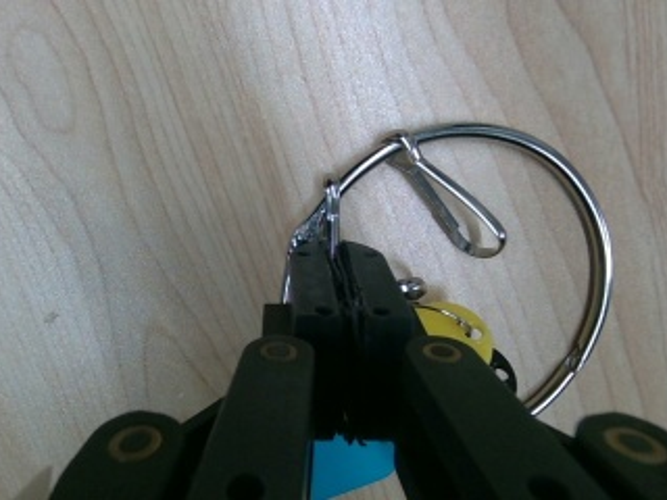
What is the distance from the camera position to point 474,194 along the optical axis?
4.58 inches

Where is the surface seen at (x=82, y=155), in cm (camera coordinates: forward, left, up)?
(10.3, 6.0, 2.3)

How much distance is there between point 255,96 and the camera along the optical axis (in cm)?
10.5

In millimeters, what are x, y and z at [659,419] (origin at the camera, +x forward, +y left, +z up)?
(137, -93, -49)

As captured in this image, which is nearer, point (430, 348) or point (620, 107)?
point (430, 348)

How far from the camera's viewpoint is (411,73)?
10.8cm

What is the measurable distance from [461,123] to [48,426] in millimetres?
134

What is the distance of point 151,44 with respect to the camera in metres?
0.100

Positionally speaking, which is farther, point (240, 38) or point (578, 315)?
point (578, 315)

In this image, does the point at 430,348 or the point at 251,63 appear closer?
the point at 430,348

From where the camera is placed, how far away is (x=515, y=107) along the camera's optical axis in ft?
0.369

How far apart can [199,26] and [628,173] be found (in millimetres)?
110

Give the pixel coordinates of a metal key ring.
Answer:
(603, 238)

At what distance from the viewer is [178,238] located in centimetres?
11.0

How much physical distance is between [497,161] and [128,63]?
0.091 metres

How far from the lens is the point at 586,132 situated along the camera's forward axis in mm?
116

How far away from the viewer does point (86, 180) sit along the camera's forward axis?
0.343 feet

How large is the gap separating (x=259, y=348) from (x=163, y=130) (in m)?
0.062
